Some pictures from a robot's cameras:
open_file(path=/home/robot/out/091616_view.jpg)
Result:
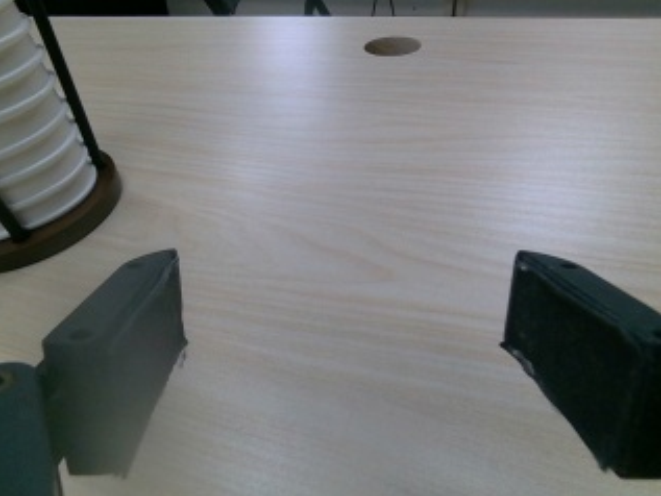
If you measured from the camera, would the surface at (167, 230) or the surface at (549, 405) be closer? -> the surface at (549, 405)
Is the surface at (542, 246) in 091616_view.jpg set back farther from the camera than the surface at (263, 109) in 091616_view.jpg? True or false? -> false
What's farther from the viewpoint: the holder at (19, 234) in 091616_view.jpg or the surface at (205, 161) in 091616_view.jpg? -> the surface at (205, 161) in 091616_view.jpg
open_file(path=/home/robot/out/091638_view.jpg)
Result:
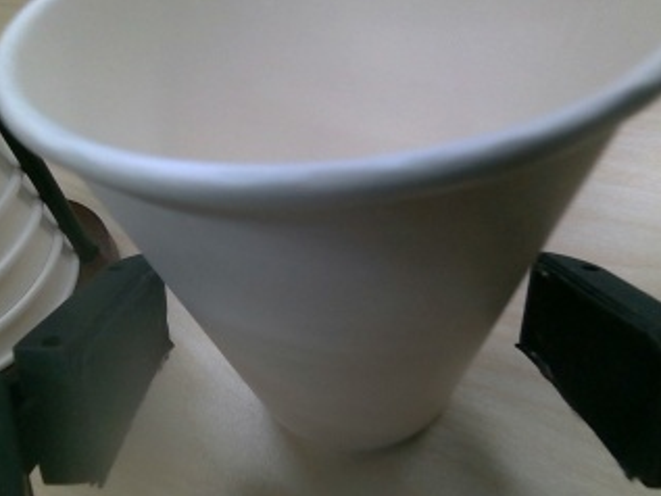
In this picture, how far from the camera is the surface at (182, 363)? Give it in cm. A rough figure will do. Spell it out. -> fourteen centimetres
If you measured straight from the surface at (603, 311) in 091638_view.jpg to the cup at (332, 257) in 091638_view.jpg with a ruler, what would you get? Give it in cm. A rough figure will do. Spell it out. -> five centimetres
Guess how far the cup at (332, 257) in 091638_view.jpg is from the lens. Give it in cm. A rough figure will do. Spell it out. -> five centimetres
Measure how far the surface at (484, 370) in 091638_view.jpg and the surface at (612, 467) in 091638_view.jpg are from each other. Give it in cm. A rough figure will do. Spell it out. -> four centimetres
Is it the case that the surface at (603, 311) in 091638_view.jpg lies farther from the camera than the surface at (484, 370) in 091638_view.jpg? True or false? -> false
